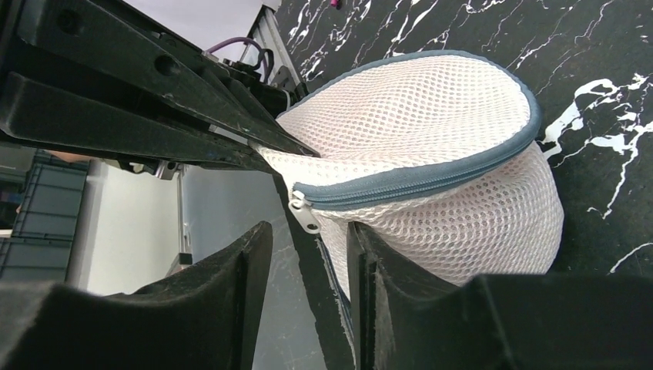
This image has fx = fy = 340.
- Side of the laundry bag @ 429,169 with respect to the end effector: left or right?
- Right.
